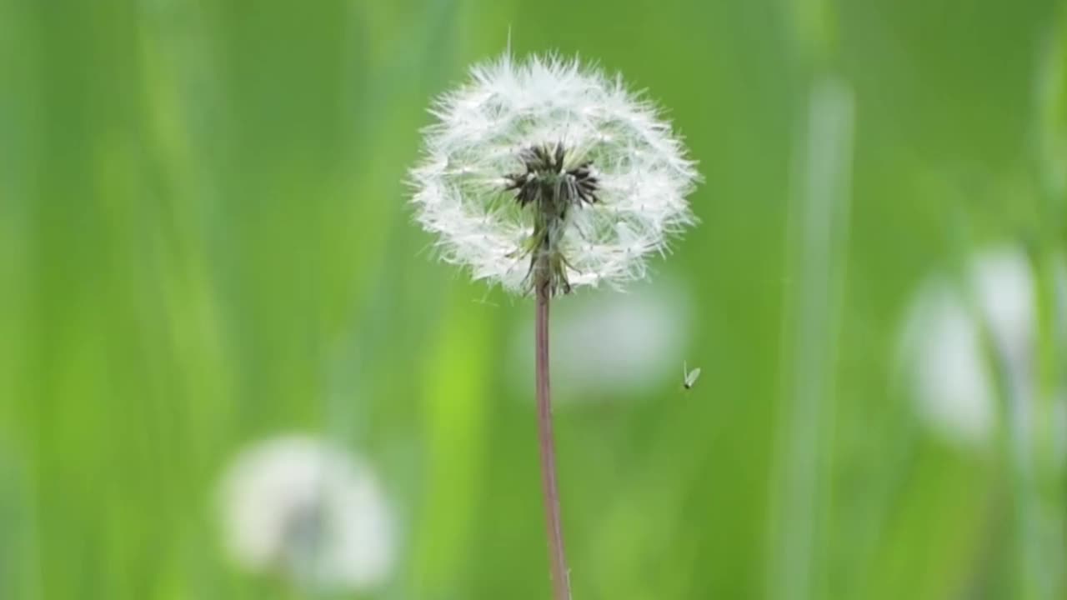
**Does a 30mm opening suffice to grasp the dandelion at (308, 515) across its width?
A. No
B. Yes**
A. No

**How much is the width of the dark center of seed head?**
14mm

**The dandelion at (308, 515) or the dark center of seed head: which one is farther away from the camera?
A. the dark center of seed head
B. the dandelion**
B. the dandelion

